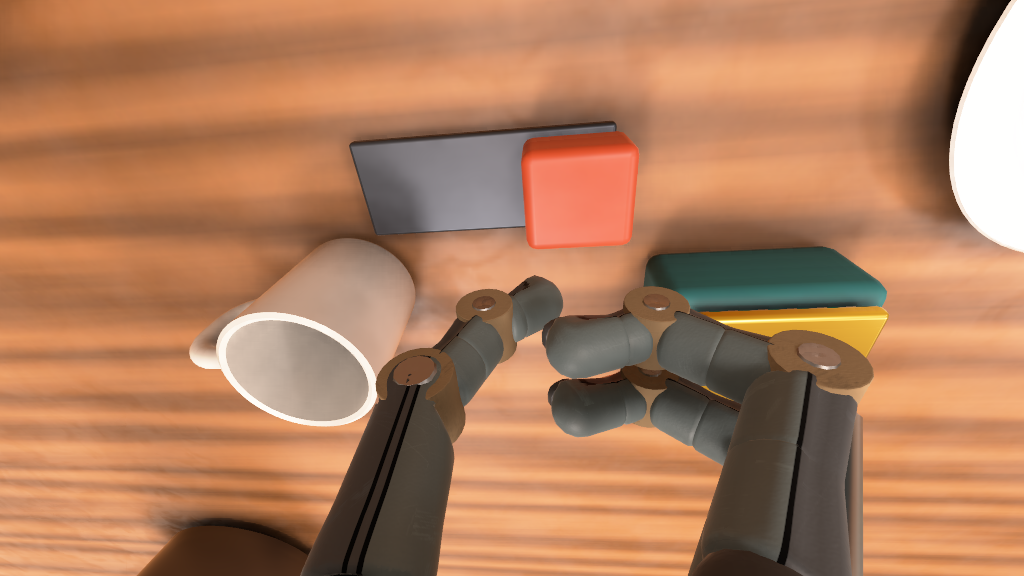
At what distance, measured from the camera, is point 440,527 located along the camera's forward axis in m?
0.063

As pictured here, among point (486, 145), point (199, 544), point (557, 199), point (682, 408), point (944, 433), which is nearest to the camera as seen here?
point (682, 408)

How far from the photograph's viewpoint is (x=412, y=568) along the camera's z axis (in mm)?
54

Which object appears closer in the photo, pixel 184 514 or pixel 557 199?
pixel 557 199

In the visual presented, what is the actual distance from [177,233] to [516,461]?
29.3 centimetres

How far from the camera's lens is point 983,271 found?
8.41 inches

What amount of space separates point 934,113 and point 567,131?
165 mm

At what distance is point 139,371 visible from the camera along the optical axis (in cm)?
29.7

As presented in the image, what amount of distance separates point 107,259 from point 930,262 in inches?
19.14

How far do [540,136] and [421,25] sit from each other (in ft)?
0.226

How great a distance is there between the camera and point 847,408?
0.058 metres

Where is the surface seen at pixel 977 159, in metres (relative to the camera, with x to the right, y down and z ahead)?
(0.200, -0.055, 0.166)

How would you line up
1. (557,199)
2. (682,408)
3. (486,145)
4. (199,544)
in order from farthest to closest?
(199,544)
(486,145)
(557,199)
(682,408)

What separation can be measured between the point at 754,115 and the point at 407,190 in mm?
170

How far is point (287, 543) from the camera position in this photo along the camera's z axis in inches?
16.61

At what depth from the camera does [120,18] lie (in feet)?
0.560

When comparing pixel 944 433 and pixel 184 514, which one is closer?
pixel 944 433

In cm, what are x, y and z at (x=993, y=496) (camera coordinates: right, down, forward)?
(40.5, 17.5, 32.3)

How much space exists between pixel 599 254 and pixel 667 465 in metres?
0.215

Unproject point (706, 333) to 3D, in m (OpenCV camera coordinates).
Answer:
(0.037, 0.009, 0.074)

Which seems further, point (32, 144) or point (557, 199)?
point (32, 144)

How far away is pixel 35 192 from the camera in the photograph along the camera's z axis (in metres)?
0.219

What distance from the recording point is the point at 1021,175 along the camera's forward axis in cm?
17.0
